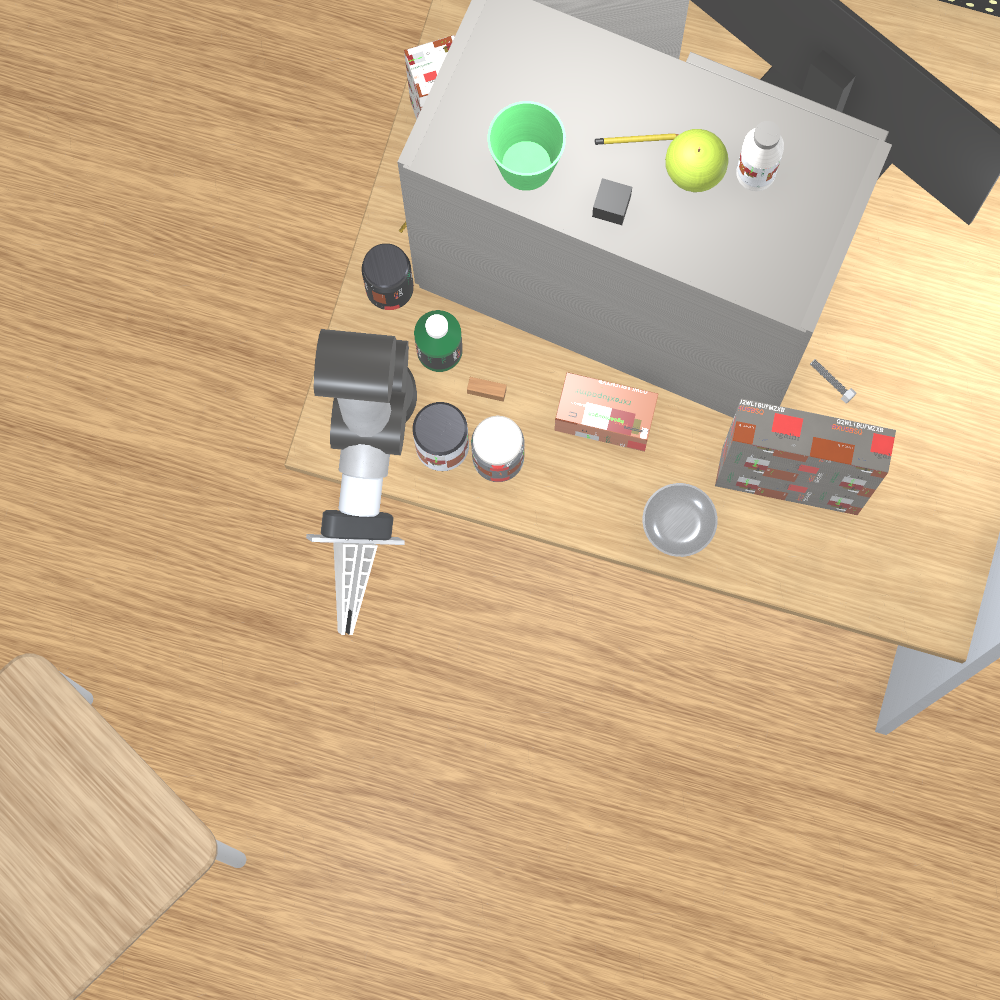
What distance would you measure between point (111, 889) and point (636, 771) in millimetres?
954

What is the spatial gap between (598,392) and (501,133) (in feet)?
1.800

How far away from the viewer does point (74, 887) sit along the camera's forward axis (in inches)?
145.48

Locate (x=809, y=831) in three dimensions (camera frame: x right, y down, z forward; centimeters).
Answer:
(52.1, 55.8, 416.0)

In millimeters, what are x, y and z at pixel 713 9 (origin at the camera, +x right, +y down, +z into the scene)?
(293, -673, 3396)

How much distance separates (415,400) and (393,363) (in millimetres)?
350

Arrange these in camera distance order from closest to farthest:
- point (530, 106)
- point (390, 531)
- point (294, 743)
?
point (530, 106) → point (390, 531) → point (294, 743)

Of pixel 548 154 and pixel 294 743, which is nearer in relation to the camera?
pixel 548 154

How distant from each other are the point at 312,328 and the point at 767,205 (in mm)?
1537

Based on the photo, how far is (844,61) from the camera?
3.216 m

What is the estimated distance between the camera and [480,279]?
3.288 m

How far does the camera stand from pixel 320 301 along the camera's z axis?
434.5cm

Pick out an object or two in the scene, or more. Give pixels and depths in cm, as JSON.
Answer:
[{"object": "bottle", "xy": [438, 340], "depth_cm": 333.3}, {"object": "jar", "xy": [497, 449], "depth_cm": 329.9}]

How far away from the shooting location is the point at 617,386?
3.356 m

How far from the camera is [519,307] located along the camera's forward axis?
3.340 meters

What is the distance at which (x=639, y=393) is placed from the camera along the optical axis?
3.354m

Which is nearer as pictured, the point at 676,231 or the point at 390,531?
the point at 676,231

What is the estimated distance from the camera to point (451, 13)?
11.618 feet
